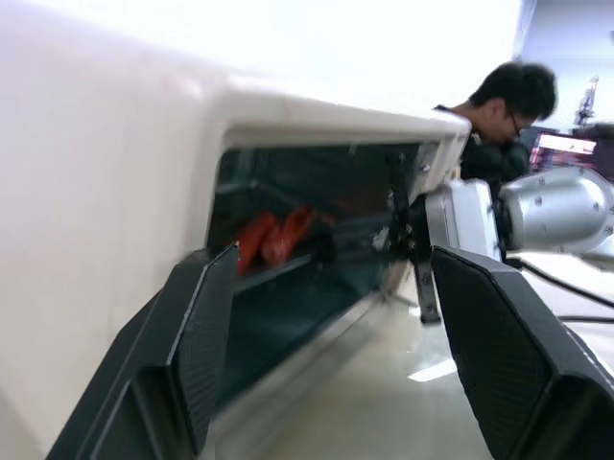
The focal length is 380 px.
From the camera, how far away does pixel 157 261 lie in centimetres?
10.9

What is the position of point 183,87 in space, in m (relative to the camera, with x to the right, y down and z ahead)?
(-0.033, -0.038, 0.100)

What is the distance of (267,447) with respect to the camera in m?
0.22

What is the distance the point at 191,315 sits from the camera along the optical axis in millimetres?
66

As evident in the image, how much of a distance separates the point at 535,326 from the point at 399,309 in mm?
337

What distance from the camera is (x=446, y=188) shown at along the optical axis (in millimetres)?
240

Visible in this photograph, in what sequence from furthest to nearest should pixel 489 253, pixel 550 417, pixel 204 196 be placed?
pixel 489 253
pixel 204 196
pixel 550 417

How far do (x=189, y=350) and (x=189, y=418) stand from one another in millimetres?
12

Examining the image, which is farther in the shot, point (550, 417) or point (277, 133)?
point (277, 133)

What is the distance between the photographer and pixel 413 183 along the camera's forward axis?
11.82 inches

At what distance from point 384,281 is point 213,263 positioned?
0.34m

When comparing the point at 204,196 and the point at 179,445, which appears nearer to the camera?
the point at 179,445

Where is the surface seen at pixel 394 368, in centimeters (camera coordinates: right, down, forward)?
(7.1, 11.1, 30.6)

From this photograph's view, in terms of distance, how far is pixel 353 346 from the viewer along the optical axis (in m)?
0.32

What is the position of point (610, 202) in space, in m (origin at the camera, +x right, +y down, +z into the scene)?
(0.201, -0.019, 0.247)

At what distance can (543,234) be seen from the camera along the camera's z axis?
0.25 m

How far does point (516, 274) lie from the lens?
77 millimetres

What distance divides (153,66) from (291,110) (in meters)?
0.04

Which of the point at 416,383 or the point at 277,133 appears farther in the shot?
the point at 416,383

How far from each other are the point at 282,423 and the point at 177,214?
185 millimetres

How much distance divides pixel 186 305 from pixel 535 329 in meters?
0.06

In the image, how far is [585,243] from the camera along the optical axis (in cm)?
25.3

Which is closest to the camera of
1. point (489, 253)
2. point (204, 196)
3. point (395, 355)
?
point (204, 196)
